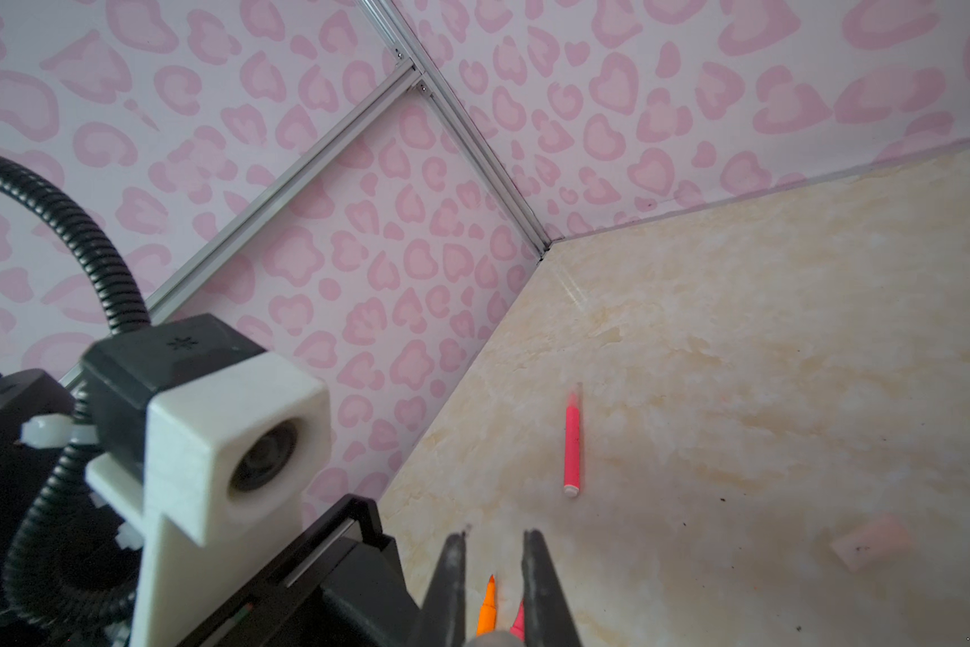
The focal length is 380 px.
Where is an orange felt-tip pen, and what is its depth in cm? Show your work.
Position in the image: (486, 620)
Endpoints: (485, 633), (493, 575)
Span in pixels = √((493 - 485)² + (633 - 575)²) = 59 px
Actual span ≈ 1.0 cm
Depth = focal length × actual span / span in pixels = 380 × 1.0 / 59 = 6.4 cm
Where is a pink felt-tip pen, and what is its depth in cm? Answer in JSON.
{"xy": [573, 478], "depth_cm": 37.8}
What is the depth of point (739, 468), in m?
0.298
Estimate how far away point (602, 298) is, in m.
0.557
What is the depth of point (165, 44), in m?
0.507
